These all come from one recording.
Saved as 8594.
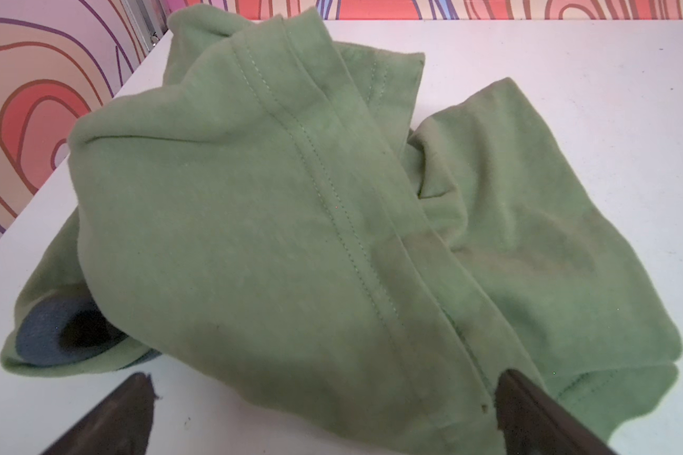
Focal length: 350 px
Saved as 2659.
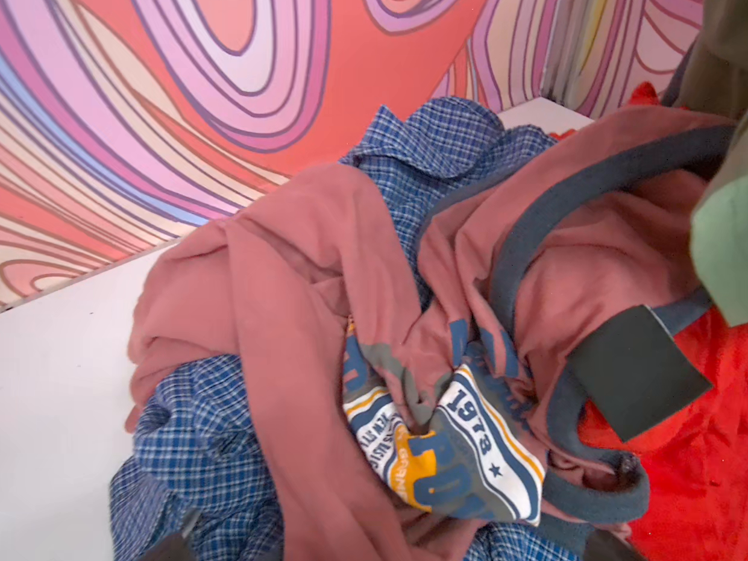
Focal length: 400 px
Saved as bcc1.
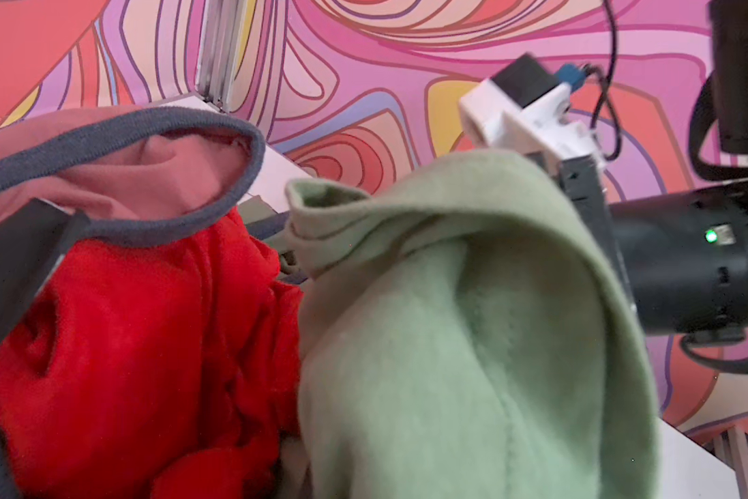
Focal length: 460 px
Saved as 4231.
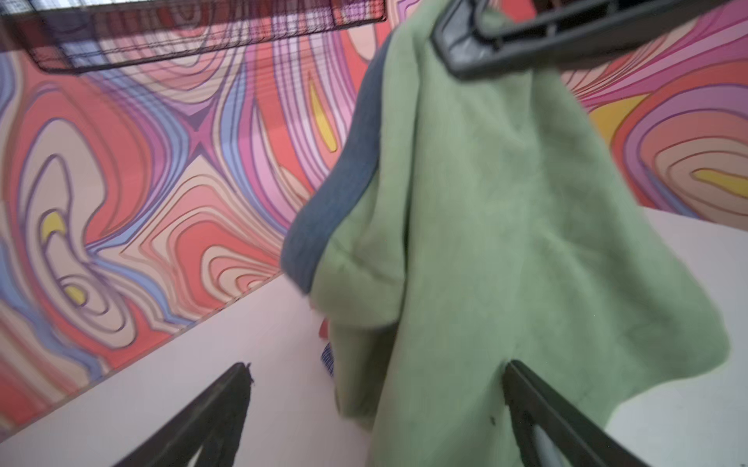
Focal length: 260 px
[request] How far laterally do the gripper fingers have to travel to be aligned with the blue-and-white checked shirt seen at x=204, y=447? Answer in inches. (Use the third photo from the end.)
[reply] left: 3.3 inches
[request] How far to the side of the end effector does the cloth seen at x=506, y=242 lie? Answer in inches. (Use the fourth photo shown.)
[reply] right: 1.8 inches
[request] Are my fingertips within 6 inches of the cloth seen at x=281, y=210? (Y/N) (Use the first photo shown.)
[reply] Y
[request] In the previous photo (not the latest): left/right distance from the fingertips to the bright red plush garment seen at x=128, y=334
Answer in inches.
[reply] left: 2.0 inches
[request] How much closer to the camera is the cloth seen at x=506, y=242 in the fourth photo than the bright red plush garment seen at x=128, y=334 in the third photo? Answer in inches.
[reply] 0.9 inches
